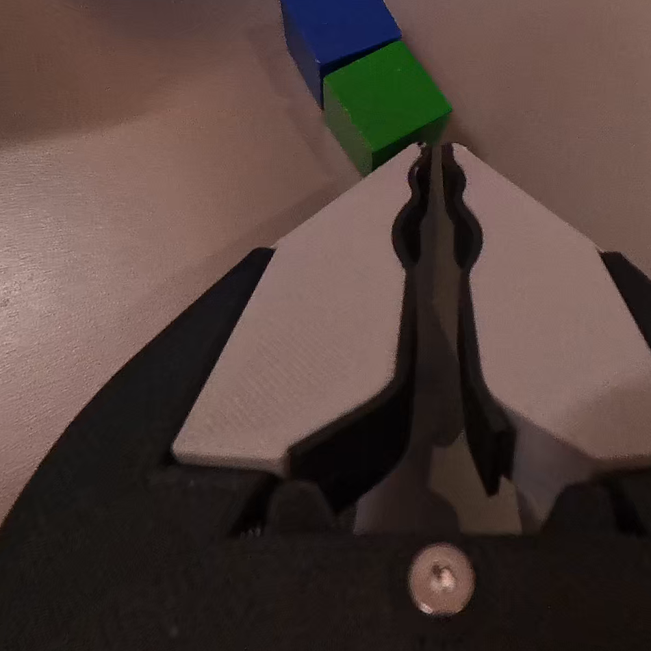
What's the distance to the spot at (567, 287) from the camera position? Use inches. Maybe 3.3 in.
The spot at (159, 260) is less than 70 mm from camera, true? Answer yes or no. No.
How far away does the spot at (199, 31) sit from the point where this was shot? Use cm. It's 16.4 cm away.
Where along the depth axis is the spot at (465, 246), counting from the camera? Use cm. The spot at (465, 246) sits about 10.6 cm away.
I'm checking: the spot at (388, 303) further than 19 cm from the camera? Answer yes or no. No.
